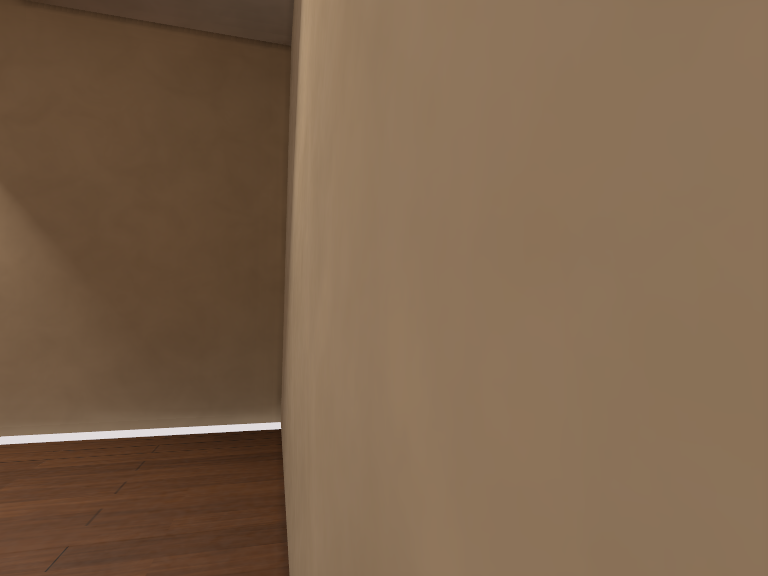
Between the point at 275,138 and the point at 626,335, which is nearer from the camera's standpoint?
the point at 626,335

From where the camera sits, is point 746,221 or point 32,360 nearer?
point 746,221

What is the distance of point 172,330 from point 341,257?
10.689 feet

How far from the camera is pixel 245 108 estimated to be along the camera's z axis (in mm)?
3541

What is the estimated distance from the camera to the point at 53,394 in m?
3.053

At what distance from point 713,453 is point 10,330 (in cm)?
404.6

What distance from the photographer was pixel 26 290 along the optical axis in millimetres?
3054

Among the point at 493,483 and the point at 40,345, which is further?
the point at 40,345

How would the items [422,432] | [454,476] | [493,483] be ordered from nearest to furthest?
[493,483]
[454,476]
[422,432]

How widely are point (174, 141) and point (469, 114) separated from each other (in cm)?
382.3

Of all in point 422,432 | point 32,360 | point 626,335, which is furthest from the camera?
point 32,360

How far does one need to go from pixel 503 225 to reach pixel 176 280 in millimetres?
3600

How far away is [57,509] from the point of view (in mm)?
1859

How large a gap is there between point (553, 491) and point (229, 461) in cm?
276.0

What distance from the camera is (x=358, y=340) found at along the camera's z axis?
1.217ft

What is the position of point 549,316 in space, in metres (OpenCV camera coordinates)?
(0.045, 0.008, 0.114)

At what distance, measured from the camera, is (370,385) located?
32.0 cm

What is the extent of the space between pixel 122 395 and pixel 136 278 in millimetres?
898

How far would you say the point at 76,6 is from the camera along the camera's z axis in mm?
3218

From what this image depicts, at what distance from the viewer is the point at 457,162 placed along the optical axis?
0.576 feet

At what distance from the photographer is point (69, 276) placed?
312.9 cm

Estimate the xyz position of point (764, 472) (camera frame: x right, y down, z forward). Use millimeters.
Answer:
(58, 28, 63)

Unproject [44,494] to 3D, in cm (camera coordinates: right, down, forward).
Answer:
(-164.4, 100.0, 201.2)
